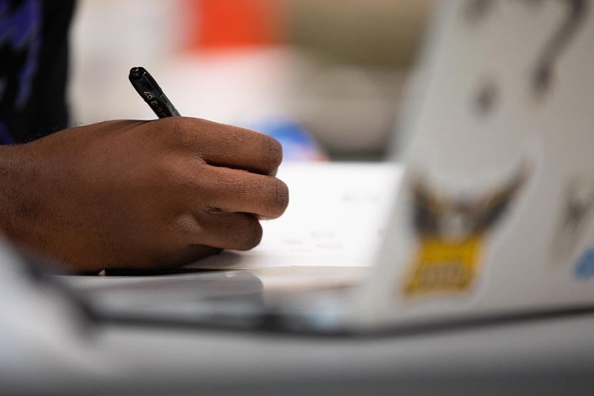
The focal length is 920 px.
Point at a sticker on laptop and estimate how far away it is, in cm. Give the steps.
Pixel: (453, 234)
Endpoints: (407, 296), (521, 168)
Size in pixels = √((521 − 407)² + (296 − 168)²) = 171 px
Real size ≈ 7.4 cm
Depth = focal length × real size / size in pixels = 920 × 7.4 / 171 = 39.8 cm
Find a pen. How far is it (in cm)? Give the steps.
Pixel: (152, 92)
Endpoints: (131, 68), (171, 116)
Size in pixels = √((171 − 131)² + (116 − 68)²) = 62 px
Real size ≈ 4.2 cm
Depth = focal length × real size / size in pixels = 920 × 4.2 / 62 = 62.3 cm
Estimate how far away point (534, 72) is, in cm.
39.5
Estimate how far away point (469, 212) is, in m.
0.396
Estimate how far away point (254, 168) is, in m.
0.631
